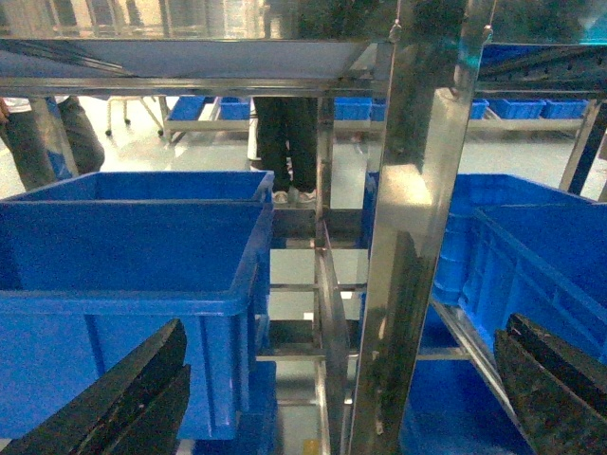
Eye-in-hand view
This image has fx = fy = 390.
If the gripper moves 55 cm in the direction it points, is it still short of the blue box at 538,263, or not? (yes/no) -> no
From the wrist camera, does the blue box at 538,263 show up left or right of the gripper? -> right
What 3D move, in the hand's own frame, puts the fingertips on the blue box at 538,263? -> 23.1 cm to the right, 16.1 cm down and 26.0 cm forward
